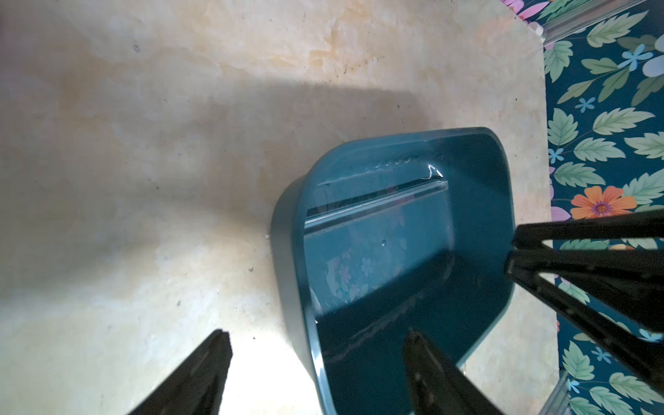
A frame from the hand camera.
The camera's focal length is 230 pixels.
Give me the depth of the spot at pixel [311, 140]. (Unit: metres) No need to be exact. 0.18
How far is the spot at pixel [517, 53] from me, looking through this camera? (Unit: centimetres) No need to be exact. 42
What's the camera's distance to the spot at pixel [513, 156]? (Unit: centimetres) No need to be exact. 40
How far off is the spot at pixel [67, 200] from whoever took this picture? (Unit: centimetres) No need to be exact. 11
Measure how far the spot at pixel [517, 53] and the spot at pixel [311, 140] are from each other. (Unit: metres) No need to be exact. 0.49
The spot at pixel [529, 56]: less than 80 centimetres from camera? Yep.
